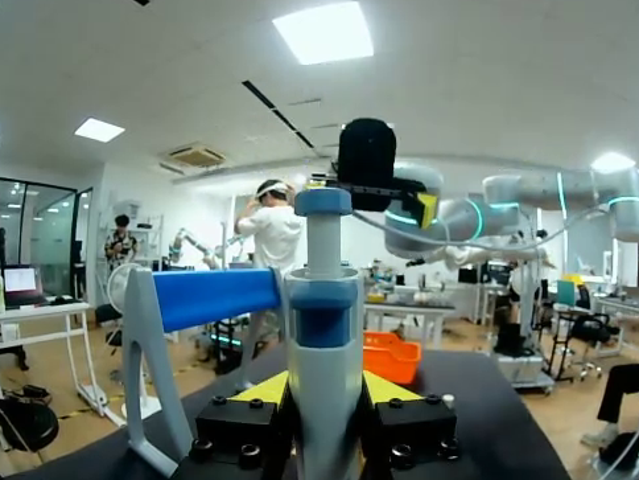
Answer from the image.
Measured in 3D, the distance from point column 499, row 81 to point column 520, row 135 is 1.20 m.
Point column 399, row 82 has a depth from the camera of 2.19 m.
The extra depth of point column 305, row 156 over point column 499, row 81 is 2.46 m.
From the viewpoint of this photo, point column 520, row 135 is 2.61 m away.
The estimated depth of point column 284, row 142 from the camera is 3.72 m.
